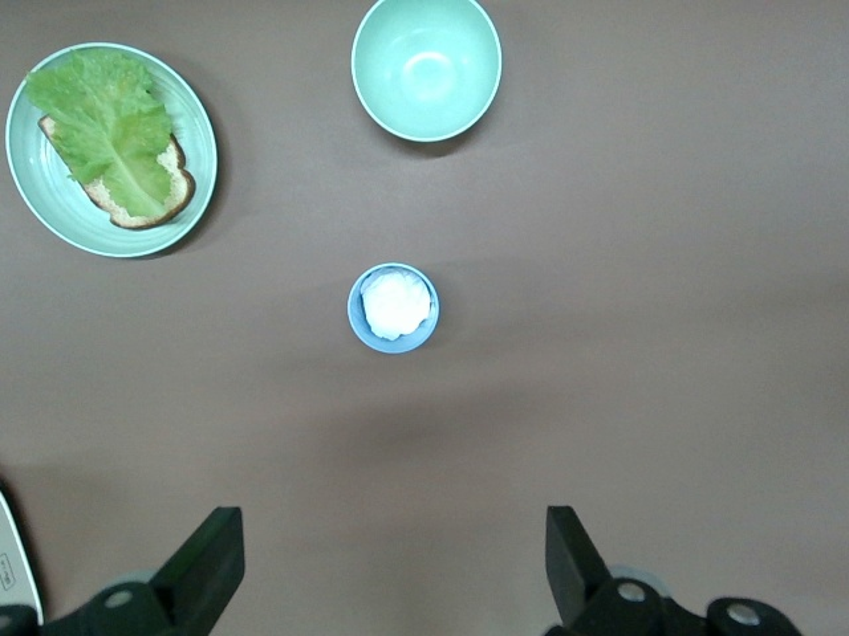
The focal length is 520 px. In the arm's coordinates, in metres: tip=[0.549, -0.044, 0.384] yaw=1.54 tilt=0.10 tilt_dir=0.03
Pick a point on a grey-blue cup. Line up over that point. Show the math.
Grey-blue cup: at (405, 343)
Where the gripper would land: (415, 317)
Offset right in the image ≈ -0.011 m
Offset up in the image ≈ -0.023 m
Image right, in the arm's axes = (cos(yaw), sin(yaw)) = (cos(1.54), sin(1.54)) = (0.031, 1.000)
Image up, in the arm's axes = (-sin(yaw), cos(yaw)) = (-1.000, 0.031)
Move = offset right × image right + offset up × image up = -0.011 × (0.031, 1.000) + (-0.023) × (-1.000, 0.031) = (0.023, -0.012) m
Goal = tip + move = (0.549, -0.044) + (0.023, -0.012) = (0.572, -0.056) m
Length of the move = √(0.023² + (-0.012)²) = 0.026 m
Lined up already (within 0.02 m)? 0.026 ≥ 0.02, so no
